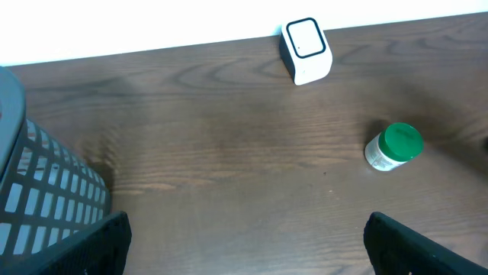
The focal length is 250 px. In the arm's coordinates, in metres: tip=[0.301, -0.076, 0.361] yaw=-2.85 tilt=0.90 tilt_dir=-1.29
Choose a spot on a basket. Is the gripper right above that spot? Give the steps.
Basket: pixel (55, 197)
Spot straight below the gripper: (239, 248)
Gap right in the picture ≈ -0.218 m
Gap up in the picture ≈ 0.048 m
Picture right, in the arm's axes = (cos(yaw), sin(yaw)) = (cos(-2.85), sin(-2.85)) = (-0.958, -0.287)
Picture up, in the arm's axes = (-sin(yaw), cos(yaw)) = (0.287, -0.958)
Move = gap right × picture right + gap up × picture up = -0.218 × (-0.958, -0.287) + 0.048 × (0.287, -0.958) = (0.223, 0.017) m
New position = tip + move = (0.301, -0.076) + (0.223, 0.017) = (0.524, -0.059) m
Length of the move = √(0.223² + 0.017²) = 0.224 m
Lined up (within 0.02 m)? 0.224 ≥ 0.02, so no
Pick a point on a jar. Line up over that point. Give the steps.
Jar: pixel (395, 146)
Spot straight below the gripper: (239, 248)
Gap right in the picture ≈ 0.263 m
Gap up in the picture ≈ 0.159 m
Picture right, in the arm's axes = (cos(yaw), sin(yaw)) = (cos(-2.85), sin(-2.85)) = (-0.958, -0.287)
Picture up, in the arm's axes = (-sin(yaw), cos(yaw)) = (0.287, -0.958)
Move = gap right × picture right + gap up × picture up = 0.263 × (-0.958, -0.287) + 0.159 × (0.287, -0.958) = (-0.206, -0.228) m
New position = tip + move = (0.301, -0.076) + (-0.206, -0.228) = (0.095, -0.304) m
Length of the move = √((-0.206)² + (-0.228)²) = 0.307 m
Lined up already (within 0.02 m)? 0.307 ≥ 0.02, so no
